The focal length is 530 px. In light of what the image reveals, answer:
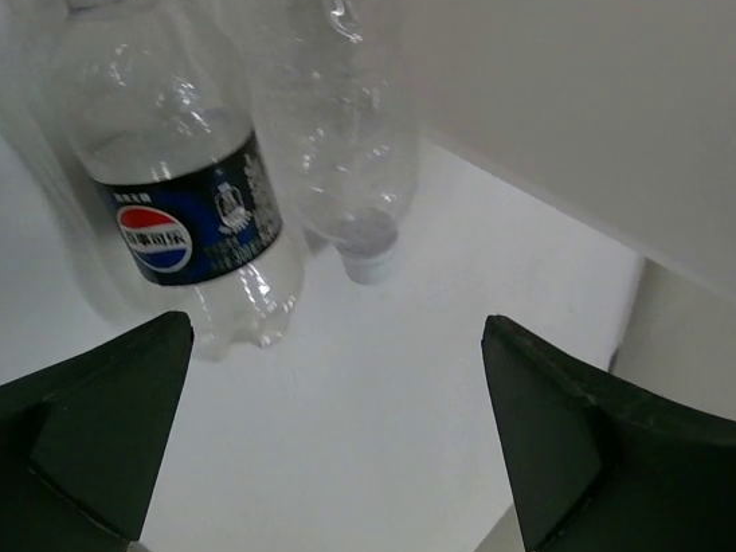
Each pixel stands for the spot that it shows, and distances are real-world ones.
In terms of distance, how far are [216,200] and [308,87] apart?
9.6cm

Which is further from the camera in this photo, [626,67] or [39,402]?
[626,67]

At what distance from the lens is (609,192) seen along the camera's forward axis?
17.8cm

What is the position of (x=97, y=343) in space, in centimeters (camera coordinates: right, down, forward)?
(-11.6, 2.9, 22.2)

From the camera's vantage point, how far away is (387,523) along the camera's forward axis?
1.749 feet

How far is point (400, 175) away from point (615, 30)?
0.572 ft

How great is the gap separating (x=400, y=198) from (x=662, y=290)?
0.669 metres

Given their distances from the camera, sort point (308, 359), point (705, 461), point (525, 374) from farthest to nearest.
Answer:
point (308, 359)
point (525, 374)
point (705, 461)

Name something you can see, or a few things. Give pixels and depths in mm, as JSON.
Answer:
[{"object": "dark-blue label", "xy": [188, 226], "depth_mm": 168}]

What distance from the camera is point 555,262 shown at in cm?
55.2

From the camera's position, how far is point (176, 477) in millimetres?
292

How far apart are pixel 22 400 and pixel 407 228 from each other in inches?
10.91

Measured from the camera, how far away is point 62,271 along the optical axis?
0.198 m

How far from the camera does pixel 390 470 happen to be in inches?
19.01

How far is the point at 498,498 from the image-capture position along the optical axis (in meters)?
0.795

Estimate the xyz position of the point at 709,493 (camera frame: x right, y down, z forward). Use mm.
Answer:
(35, 22, 55)

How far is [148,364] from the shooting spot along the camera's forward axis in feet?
0.398

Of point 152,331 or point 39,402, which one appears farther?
point 152,331
